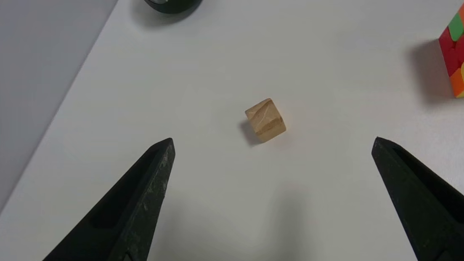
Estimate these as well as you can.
(1) For my lab report, what is the width of the wooden cube at x=265, y=120? Use cm. A rough figure will do.
Solution: About 3 centimeters.
